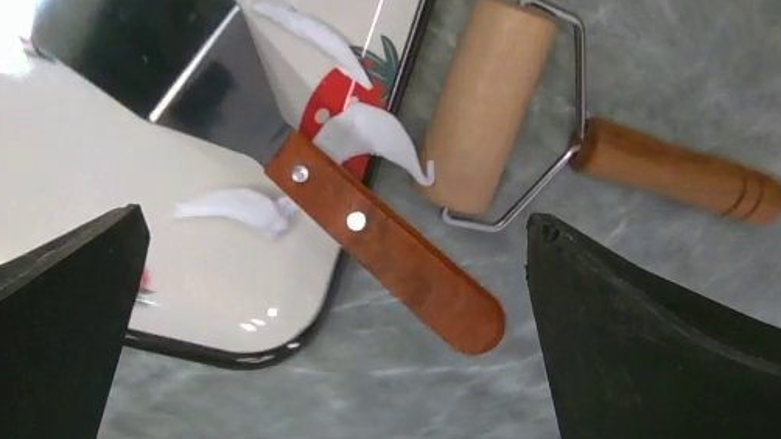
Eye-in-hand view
After releasing the spatula at column 136, row 22, which way in the camera image should the wrist move to get to the wooden roller at column 626, row 156, left or right?
Answer: Right.
To make the wooden roller at column 626, row 156 bump the spatula at column 136, row 22 by a sideways shove, should the shove go rightward or leftward, as the camera sees it?
Answer: Leftward.
